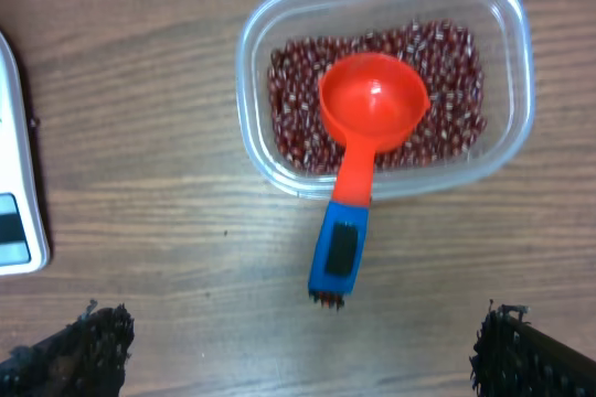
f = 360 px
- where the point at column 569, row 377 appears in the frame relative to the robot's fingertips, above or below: below
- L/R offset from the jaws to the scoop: right: 0.043 meters
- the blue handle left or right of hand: right
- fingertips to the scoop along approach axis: 0.174 meters
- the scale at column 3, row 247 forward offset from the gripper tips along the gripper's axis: 0.156 meters
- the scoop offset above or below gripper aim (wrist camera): up: 0.032 meters
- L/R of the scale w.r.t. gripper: left
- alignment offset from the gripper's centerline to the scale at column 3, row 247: left: 0.233 meters, down: 0.076 meters
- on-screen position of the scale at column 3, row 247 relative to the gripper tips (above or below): above
